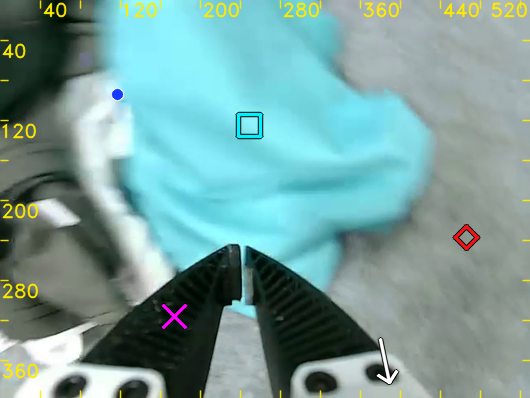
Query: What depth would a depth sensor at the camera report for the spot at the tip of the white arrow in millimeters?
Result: 73
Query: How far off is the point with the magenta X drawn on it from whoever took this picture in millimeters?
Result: 94
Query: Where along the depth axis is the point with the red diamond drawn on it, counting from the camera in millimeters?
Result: 242
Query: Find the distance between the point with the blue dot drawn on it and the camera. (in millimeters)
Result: 231
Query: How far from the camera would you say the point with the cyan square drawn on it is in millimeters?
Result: 217
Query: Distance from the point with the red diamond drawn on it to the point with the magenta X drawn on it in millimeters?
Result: 214
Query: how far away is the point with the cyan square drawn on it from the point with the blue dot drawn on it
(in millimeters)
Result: 85
